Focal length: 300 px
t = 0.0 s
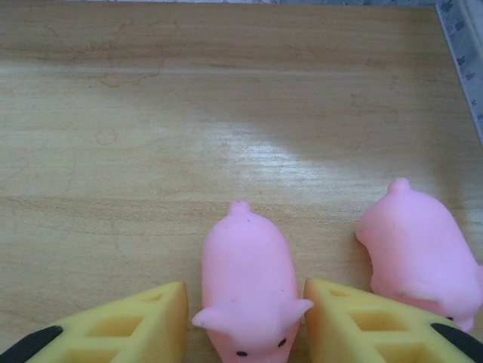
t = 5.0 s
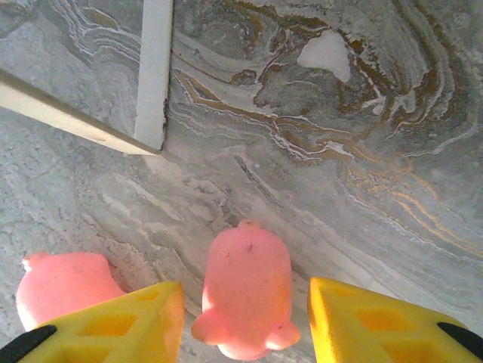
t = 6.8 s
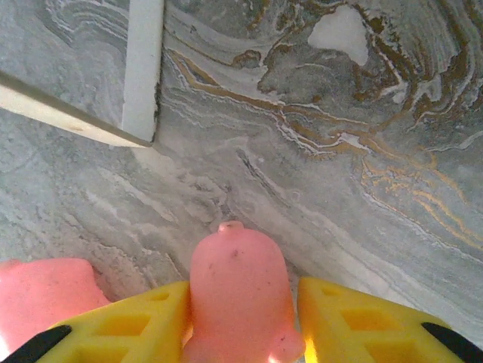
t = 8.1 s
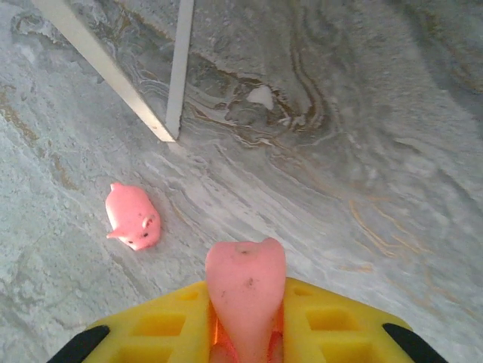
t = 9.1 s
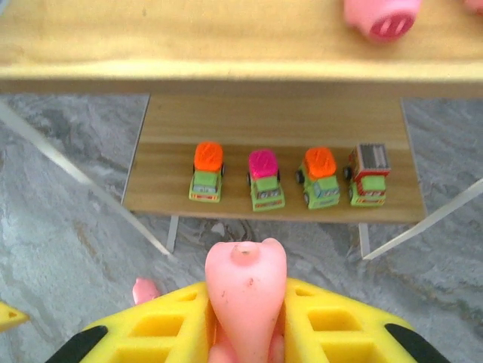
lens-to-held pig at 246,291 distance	73 millimeters
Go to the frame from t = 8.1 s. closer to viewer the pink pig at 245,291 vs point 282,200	the pink pig at 245,291
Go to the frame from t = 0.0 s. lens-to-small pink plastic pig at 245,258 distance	77 millimeters
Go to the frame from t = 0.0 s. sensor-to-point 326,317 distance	71 millimeters
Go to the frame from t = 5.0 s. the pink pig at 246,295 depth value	90 millimeters
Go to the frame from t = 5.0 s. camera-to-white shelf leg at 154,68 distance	117 millimeters
